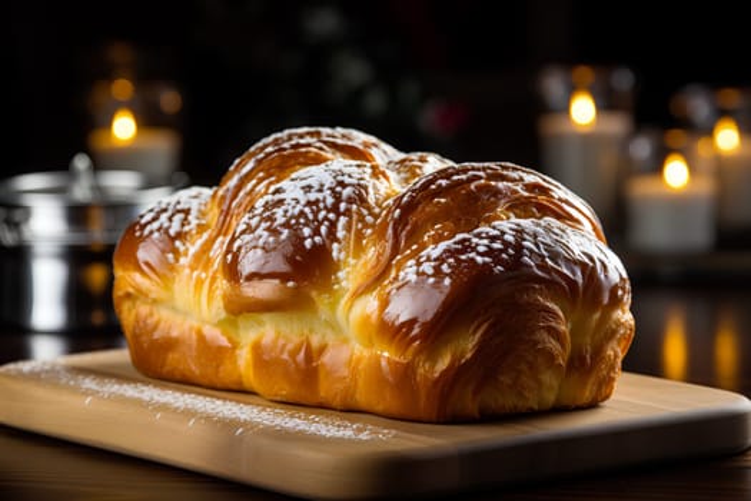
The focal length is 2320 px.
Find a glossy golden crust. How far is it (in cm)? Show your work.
Position in the image: (375, 282)
Endpoints: (118, 261), (628, 304)
Size in the image = √((628 − 118)² + (304 − 261)²) = 512 px
True size ≈ 23.0 cm
Depth = focal length × true size / size in the image = 2320 × 23.0 / 512 = 104.2 cm
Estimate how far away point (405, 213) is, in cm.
103.7
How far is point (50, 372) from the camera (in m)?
1.127
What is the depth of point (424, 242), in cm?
102.9
